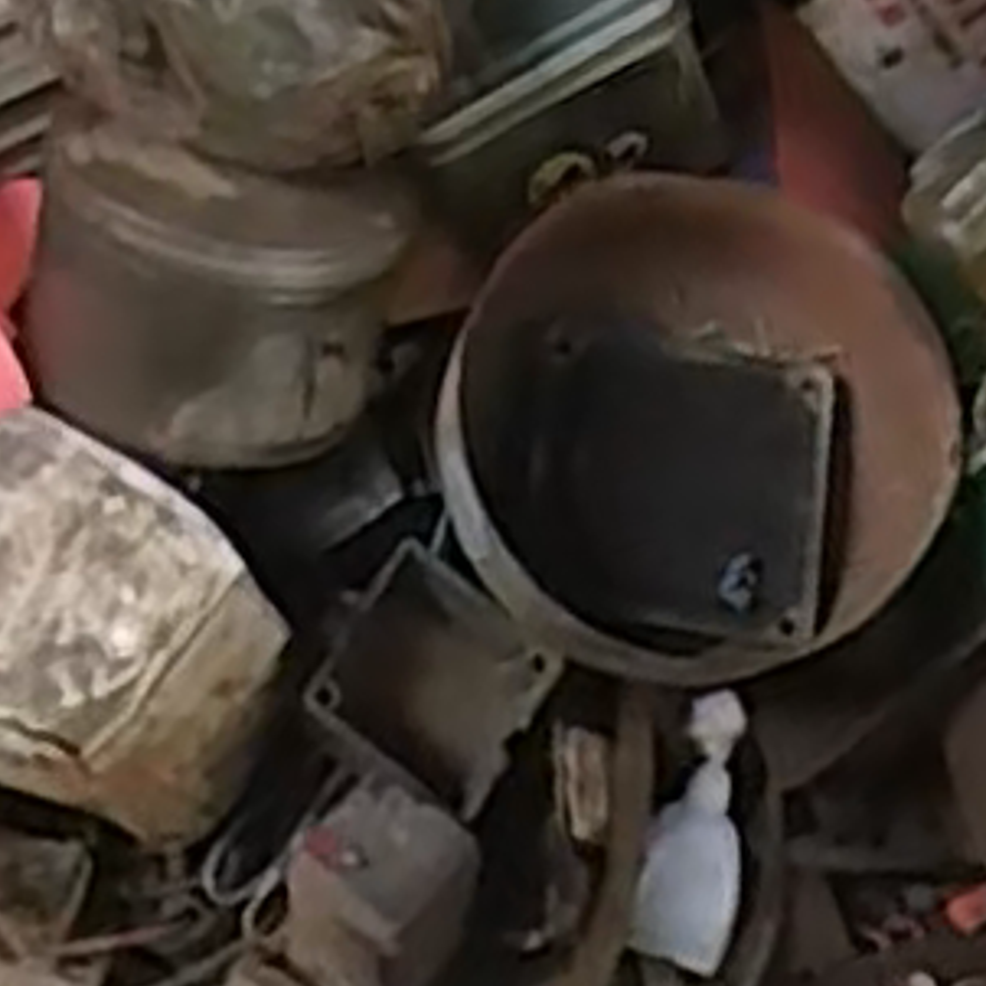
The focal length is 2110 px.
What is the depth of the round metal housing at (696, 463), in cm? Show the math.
Endpoints: (433, 430), (962, 430)
Real span ≈ 18.8 cm
Span in the image = 962 − 433 = 529 px
Distance = focal length × real span ÷ span in the image = 2110 × 18.8 ÷ 529 = 75.0 cm
